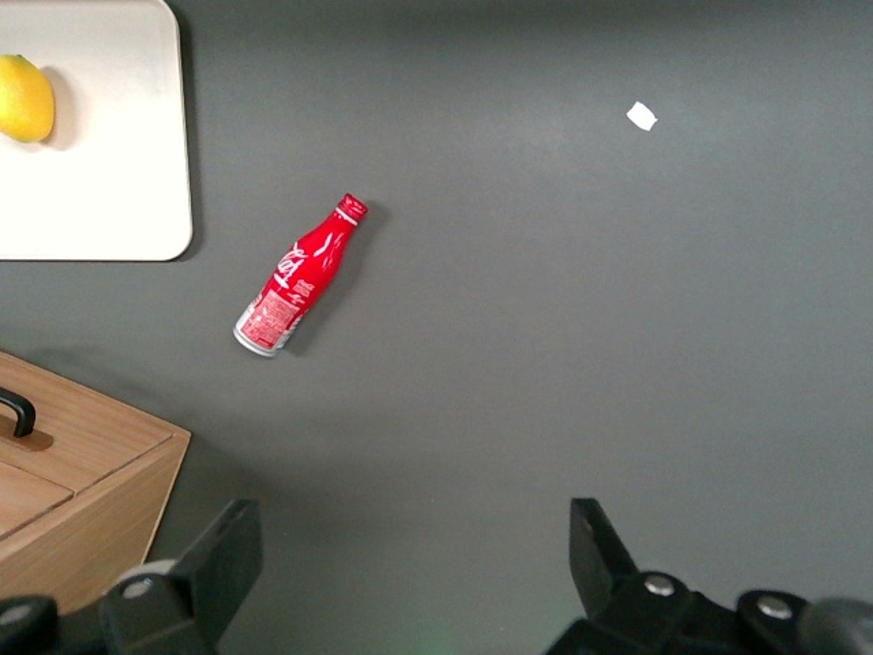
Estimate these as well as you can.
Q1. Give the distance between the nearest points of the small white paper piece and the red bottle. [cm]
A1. 28.6cm

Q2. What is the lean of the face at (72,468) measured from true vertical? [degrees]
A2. 5°

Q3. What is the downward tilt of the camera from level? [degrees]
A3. 82°

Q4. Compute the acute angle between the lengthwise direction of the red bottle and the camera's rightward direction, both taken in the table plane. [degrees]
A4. 51°

